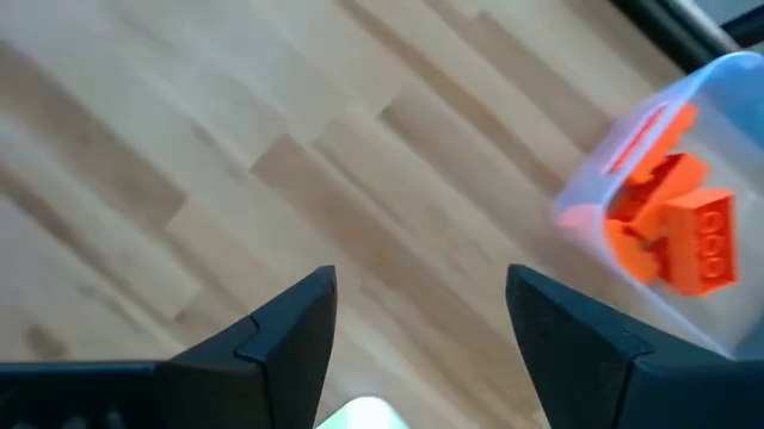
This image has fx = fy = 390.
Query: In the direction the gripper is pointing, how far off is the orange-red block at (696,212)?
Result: Something like 0.131 m.
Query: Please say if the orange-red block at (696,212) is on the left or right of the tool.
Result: Looks like right.
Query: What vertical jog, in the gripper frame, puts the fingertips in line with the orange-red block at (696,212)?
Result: It's 0.027 m down.
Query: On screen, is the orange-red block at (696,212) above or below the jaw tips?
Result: In the picture, the orange-red block at (696,212) is above the jaw tips.
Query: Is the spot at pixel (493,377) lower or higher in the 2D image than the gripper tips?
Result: The spot at pixel (493,377) is lower in the 2D image.
